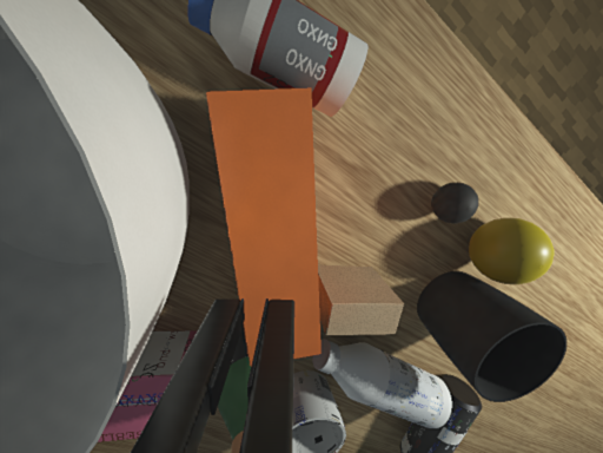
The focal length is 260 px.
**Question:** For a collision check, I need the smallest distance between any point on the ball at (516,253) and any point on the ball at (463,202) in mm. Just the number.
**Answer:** 26

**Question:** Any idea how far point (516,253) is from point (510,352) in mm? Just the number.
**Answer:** 119

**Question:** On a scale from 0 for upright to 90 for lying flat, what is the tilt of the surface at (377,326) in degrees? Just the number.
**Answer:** 90

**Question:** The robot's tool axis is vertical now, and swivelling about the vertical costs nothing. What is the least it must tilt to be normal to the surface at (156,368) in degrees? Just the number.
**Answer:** 90

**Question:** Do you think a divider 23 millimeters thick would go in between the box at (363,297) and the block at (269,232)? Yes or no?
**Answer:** no

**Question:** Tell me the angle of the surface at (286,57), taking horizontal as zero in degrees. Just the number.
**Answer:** 25

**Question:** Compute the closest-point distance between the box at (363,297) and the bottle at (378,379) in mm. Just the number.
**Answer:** 44

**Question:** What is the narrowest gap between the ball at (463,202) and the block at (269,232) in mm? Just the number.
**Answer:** 133

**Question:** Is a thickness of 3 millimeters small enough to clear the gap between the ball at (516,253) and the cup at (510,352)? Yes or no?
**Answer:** yes

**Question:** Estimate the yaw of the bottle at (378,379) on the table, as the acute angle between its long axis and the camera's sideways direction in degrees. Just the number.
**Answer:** 35

